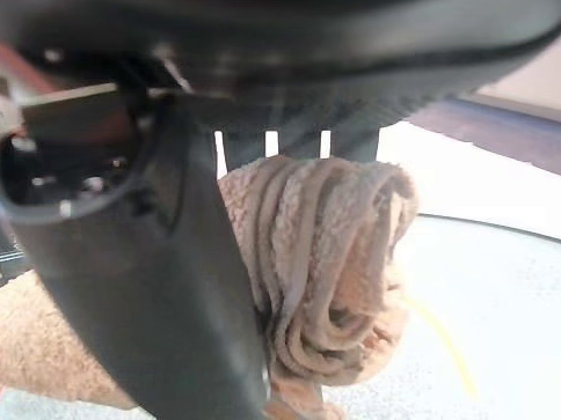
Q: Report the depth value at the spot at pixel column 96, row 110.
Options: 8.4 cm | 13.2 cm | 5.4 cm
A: 5.4 cm
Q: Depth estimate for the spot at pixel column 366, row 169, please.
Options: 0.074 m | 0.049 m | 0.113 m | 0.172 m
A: 0.074 m
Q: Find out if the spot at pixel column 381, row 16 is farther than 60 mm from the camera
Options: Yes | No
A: No
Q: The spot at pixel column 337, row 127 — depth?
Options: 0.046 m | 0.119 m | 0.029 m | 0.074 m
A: 0.074 m
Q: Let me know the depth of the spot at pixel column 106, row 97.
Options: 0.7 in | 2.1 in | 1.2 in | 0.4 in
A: 2.1 in
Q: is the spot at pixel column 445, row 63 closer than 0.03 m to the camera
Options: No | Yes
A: No
